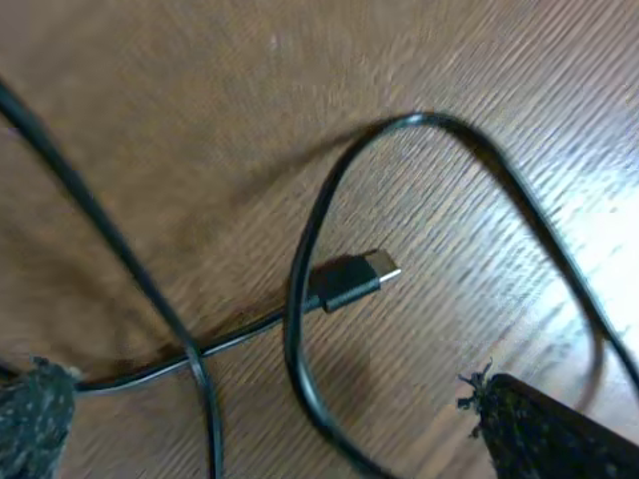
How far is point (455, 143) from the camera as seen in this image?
127 mm

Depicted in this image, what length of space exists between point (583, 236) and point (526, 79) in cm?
4.9

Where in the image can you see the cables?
(350, 282)

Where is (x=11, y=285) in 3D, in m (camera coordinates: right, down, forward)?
(-0.081, 0.012, 0.107)

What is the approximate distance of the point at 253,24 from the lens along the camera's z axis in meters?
0.118

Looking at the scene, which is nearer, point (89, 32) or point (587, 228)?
point (89, 32)

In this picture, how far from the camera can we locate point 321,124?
4.77 inches

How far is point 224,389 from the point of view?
11.6cm

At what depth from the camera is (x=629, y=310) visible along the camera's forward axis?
13.5 centimetres

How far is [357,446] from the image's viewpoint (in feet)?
0.398

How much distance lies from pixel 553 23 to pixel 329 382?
4.88 inches

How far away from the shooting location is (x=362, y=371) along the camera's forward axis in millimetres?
122

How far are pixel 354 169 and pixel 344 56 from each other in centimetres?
3.2

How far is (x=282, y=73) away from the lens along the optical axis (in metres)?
0.120

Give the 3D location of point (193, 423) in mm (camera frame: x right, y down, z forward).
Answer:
(-34, 50, 114)

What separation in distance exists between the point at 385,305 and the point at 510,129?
2.49 inches
